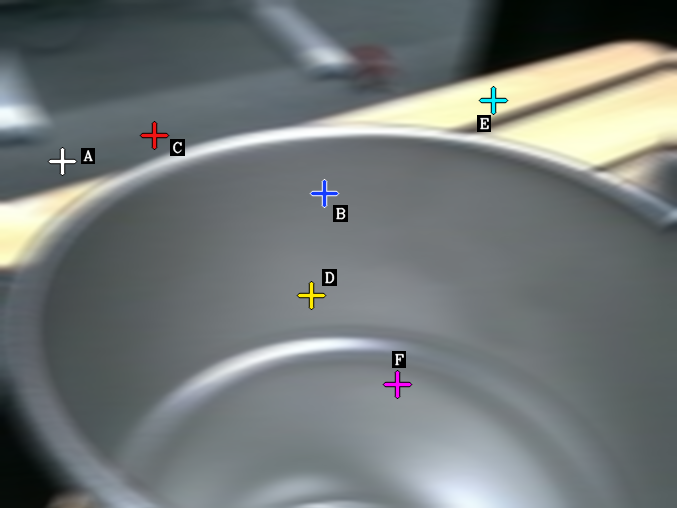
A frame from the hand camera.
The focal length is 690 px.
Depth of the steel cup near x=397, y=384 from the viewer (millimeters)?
115 millimeters.

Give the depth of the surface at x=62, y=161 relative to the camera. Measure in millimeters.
1374 millimeters.

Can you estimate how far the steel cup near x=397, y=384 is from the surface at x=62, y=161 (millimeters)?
1400 millimeters.

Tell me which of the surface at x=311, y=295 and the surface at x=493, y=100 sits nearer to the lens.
The surface at x=311, y=295.

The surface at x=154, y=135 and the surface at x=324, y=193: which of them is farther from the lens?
The surface at x=154, y=135.

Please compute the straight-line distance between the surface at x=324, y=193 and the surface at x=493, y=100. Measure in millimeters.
394 millimeters.

